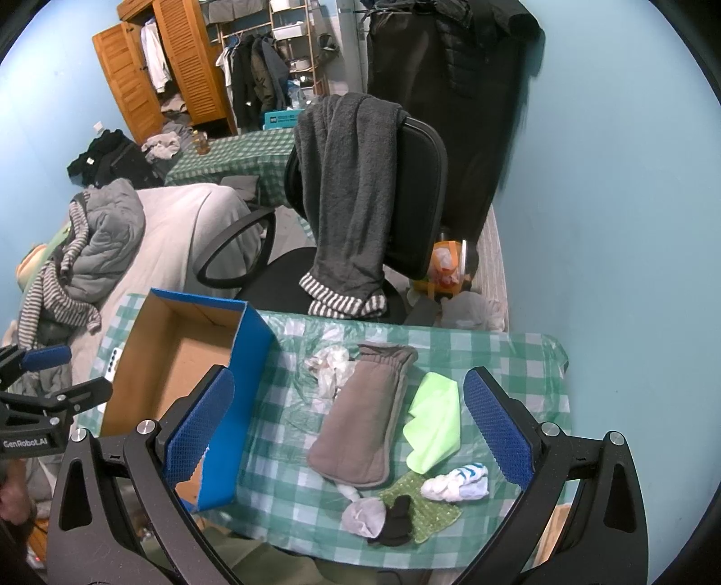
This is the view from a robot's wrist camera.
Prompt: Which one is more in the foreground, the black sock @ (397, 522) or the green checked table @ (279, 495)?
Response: black sock

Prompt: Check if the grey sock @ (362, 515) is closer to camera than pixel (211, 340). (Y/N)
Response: Y.

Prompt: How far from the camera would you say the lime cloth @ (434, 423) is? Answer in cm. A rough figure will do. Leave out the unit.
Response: 35

